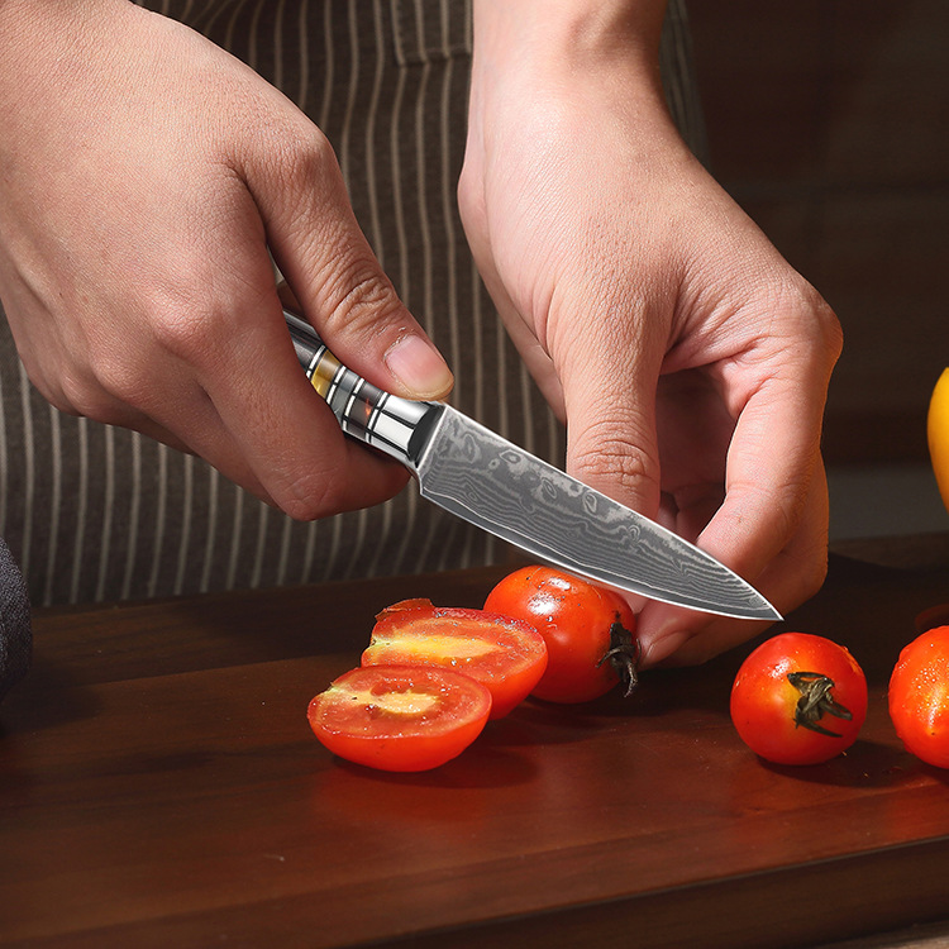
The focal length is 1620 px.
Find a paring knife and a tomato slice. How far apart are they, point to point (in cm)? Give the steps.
Paring knife: at (523, 495), depth ≈ 37.4 cm
Tomato slice: at (463, 648), depth ≈ 37.3 cm
Gap across the image ≈ 3.8 cm
Depth gap = 37.4 − 37.3 = 0.1 cm
Distance = √(gap across the image² + depth gap²) = √(3.8² + 0.1²) = 3.8 cm
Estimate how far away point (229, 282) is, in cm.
38.7
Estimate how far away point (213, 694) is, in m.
0.387
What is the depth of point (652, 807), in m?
0.336
